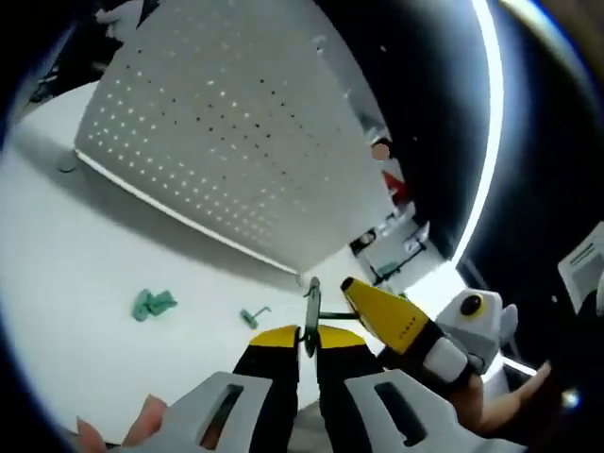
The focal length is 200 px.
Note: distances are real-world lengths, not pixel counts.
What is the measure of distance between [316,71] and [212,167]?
0.744 ft

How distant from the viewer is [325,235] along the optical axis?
0.542 meters

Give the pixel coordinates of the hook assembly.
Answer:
(310, 316)

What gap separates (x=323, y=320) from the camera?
22.96 inches

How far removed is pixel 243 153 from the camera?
0.299 meters

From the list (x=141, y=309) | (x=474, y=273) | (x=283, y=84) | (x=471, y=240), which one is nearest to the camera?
(x=141, y=309)

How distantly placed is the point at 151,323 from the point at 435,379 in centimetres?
29.2

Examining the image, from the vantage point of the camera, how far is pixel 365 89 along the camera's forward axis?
2.477m

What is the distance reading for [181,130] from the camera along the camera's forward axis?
0.229 meters

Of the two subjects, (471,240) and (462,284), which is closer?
(471,240)

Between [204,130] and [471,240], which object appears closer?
[204,130]

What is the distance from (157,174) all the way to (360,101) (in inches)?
128.91

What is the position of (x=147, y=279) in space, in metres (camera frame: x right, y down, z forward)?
(-0.219, 0.068, 0.210)

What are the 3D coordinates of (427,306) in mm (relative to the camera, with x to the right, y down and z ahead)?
(2920, 1791, 3889)

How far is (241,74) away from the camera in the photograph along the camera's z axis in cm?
20.4

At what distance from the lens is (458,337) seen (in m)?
0.117

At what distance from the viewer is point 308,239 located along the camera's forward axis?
52.7 cm

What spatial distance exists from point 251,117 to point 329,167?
0.182 m
